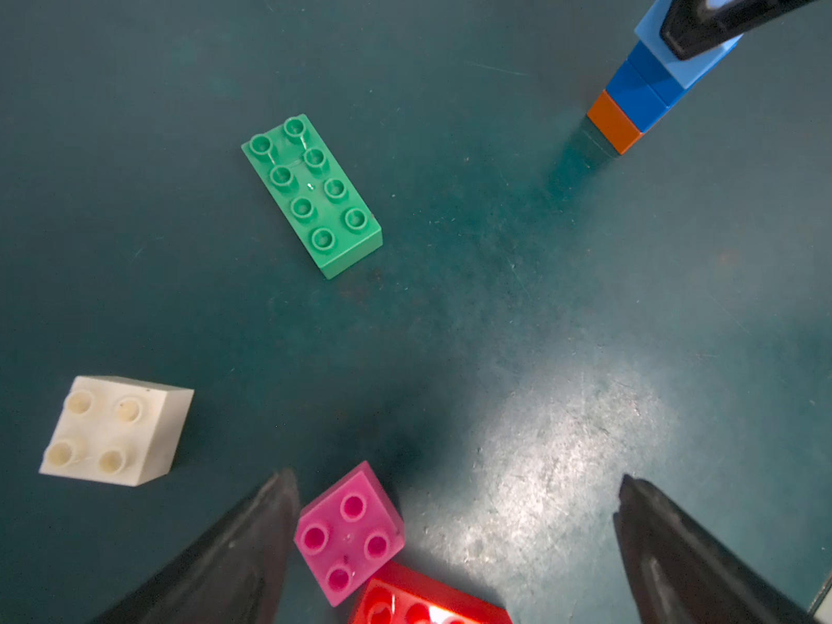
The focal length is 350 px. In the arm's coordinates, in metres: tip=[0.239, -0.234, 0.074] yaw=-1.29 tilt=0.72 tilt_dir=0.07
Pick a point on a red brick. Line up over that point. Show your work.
Red brick: pixel (428, 600)
Going straight down, the gripper lands at: (434, 458)
Offset right in the picture ≈ -0.004 m
Offset up in the picture ≈ -0.045 m
Picture right, in the arm's axes = (cos(yaw), sin(yaw)) = (cos(-1.29), sin(-1.29)) = (0.277, -0.961)
Picture up, in the arm's axes = (-sin(yaw), cos(yaw)) = (0.961, 0.277)
Move = offset right · picture right + offset up · picture up = -0.004 · (0.277, -0.961) + (-0.045) · (0.961, 0.277) = (-0.044, -0.009) m
New position = tip + move = (0.239, -0.234) + (-0.044, -0.009) = (0.195, -0.243) m
Distance to move = √((-0.044)² + (-0.009)²) = 0.045 m
Lined up to begin with (within 0.02 m)? 0.045 ≥ 0.02, so no
